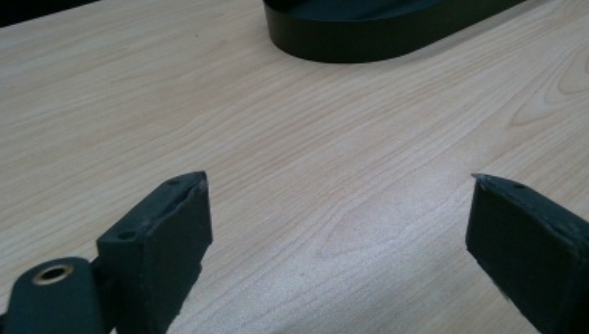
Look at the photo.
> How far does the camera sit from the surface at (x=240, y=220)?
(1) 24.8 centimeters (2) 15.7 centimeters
2
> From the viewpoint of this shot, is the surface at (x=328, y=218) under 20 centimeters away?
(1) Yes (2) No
1
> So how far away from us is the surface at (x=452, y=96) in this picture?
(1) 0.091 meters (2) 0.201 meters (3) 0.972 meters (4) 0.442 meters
2
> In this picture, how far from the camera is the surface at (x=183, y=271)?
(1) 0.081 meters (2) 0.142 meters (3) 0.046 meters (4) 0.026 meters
1
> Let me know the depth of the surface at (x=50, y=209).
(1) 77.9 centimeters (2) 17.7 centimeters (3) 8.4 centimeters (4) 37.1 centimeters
2
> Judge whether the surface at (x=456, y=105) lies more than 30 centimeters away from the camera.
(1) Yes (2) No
2
